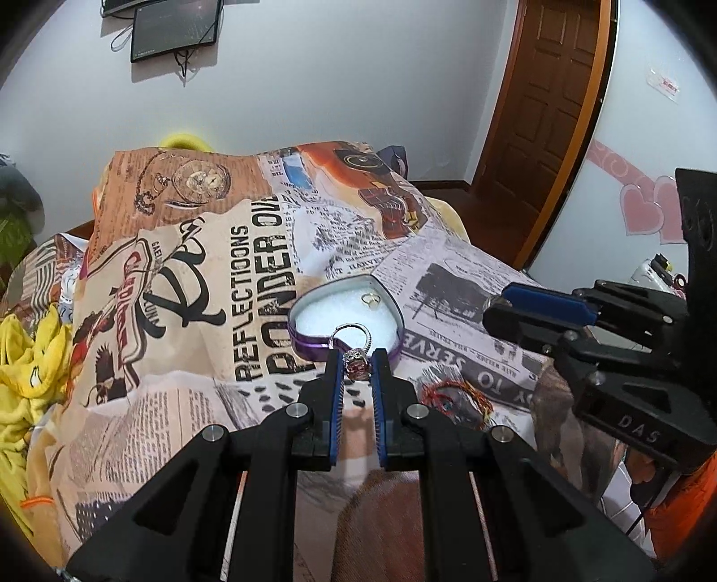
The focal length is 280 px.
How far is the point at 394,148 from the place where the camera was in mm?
1364

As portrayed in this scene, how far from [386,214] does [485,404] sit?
0.328m

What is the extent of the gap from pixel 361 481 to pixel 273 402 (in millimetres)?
85

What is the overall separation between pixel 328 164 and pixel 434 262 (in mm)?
448

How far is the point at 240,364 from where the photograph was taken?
0.696 ft

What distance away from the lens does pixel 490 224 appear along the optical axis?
5.938 ft

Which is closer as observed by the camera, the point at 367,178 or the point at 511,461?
the point at 511,461

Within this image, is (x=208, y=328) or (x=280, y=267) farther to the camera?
(x=280, y=267)

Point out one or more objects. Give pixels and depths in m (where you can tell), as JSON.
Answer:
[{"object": "bedspread", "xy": [448, 278], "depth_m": 0.324}, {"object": "purple heart-shaped box", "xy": [309, 347], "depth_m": 0.221}, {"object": "small gold ring", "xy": [371, 298]}, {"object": "wooden door", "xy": [544, 112], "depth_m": 1.236}, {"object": "red stone", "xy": [357, 360], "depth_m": 0.122}]

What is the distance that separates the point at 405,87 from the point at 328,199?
1.317 meters

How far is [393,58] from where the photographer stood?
113.2 cm

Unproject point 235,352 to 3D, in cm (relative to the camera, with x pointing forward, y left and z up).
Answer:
(21.9, 10.8, -5.6)

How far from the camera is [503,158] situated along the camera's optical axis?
169.2 cm

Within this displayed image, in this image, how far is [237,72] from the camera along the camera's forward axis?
87.1cm

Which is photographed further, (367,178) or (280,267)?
(367,178)

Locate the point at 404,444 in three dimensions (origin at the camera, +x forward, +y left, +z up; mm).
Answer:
(69, -13, -45)

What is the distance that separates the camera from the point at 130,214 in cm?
37.2

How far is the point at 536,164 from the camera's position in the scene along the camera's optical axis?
145.3 centimetres
